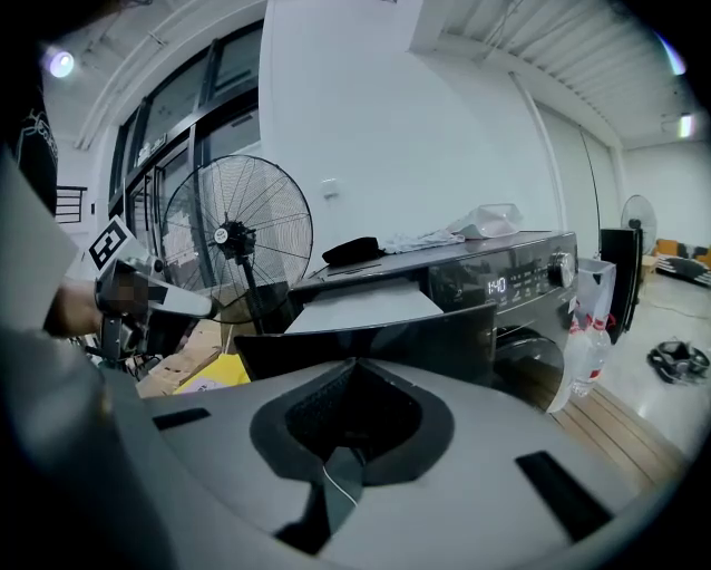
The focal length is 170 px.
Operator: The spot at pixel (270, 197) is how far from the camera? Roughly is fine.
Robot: 712 mm
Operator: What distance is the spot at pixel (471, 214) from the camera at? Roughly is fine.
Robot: 359 mm
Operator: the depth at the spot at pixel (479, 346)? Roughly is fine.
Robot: 111 mm
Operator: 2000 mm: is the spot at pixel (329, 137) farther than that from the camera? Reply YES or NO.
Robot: NO
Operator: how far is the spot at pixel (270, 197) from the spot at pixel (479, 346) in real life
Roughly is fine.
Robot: 920 mm
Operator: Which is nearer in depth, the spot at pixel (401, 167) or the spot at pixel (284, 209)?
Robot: The spot at pixel (284, 209)
